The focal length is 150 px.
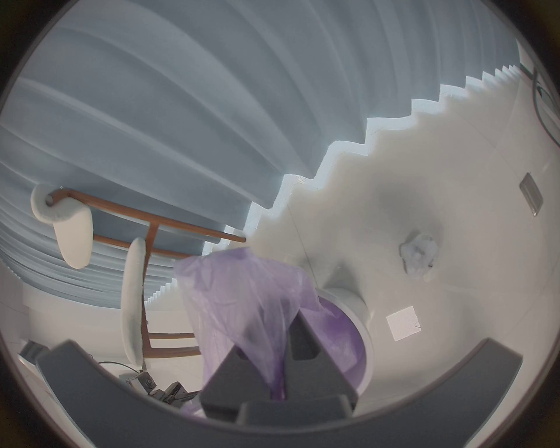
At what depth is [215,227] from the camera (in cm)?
61.2

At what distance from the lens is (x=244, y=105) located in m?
0.295

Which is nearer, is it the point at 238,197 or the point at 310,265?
the point at 310,265

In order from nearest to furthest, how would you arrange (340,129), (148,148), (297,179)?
(148,148), (340,129), (297,179)

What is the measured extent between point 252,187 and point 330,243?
31.6cm

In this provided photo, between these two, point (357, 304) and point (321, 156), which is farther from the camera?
point (321, 156)

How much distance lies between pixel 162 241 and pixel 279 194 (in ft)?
1.986

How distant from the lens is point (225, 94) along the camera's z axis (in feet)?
0.873

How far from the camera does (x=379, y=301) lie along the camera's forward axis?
33.4cm

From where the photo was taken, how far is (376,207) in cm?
39.6

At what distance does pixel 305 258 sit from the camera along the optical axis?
1.587 feet

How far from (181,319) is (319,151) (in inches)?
52.41

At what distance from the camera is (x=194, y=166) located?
0.371m

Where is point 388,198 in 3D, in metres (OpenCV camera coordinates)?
(0.320, -0.079, 0.381)

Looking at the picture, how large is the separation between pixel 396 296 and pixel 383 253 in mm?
120

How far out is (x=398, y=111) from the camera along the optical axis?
37.1cm

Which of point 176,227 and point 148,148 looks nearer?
point 148,148

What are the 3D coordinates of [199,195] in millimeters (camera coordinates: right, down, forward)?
(-276, -103, 483)

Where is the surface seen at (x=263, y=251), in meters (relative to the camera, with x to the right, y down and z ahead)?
(-0.063, 0.103, 0.591)

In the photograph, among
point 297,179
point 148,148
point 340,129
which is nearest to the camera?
point 148,148

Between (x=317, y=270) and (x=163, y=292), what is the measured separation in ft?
4.871

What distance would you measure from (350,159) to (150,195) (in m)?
0.669

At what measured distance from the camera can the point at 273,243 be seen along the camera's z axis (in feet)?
1.862
